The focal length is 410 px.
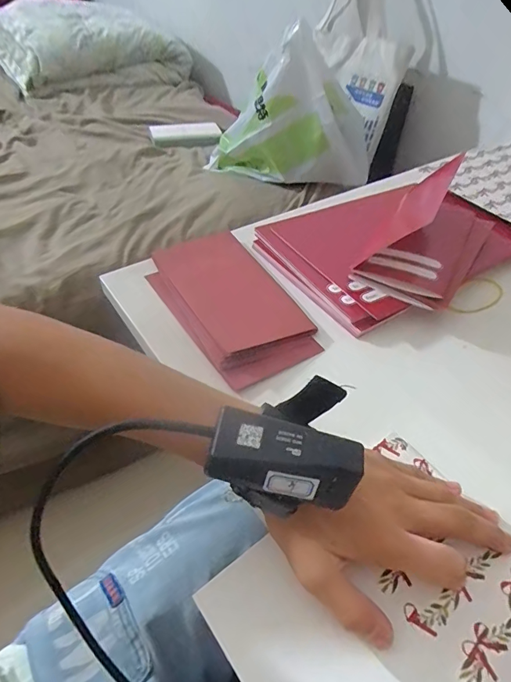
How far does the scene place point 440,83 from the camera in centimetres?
79.0

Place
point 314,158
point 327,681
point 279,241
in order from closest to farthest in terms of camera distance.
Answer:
1. point 327,681
2. point 279,241
3. point 314,158

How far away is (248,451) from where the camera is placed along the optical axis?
185 millimetres

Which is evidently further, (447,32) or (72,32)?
(72,32)

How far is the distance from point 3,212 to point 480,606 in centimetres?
85.9

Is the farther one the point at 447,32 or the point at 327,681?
the point at 447,32

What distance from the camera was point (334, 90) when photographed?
709mm

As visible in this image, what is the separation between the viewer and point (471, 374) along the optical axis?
1.154ft

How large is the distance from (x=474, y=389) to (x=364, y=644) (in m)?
0.22

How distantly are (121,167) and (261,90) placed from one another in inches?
13.15

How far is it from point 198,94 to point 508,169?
1.05 metres

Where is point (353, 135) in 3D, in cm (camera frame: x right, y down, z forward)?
(18.9, -39.7, 78.6)

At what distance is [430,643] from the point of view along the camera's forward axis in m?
0.21

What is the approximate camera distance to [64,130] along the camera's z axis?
38.12 inches

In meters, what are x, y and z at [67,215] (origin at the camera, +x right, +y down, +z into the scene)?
(-0.333, -0.222, 0.720)

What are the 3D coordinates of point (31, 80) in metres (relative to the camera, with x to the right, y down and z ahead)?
(-0.628, -0.731, 1.143)

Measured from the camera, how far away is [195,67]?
1.27m

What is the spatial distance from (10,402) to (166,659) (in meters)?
0.21

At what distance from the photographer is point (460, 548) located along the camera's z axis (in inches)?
9.67

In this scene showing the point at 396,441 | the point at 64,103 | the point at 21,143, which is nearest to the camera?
the point at 396,441

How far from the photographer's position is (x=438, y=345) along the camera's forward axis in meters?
0.37

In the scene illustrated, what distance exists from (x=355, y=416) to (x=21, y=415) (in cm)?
24.8

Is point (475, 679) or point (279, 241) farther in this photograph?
point (279, 241)
